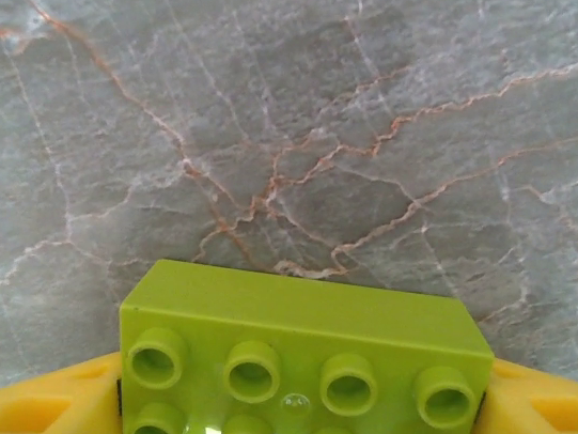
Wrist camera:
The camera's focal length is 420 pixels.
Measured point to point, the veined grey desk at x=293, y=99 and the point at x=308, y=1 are 1.7 centimeters apart.
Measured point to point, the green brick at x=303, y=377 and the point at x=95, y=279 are 5.0 centimeters apart.
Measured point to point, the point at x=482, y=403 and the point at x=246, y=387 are 4.3 centimeters apart.
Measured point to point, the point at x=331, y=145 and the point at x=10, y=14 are 6.3 centimeters apart.
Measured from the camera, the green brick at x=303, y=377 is 7.2 centimeters away.
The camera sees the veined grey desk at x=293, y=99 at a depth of 7.6 centimeters.
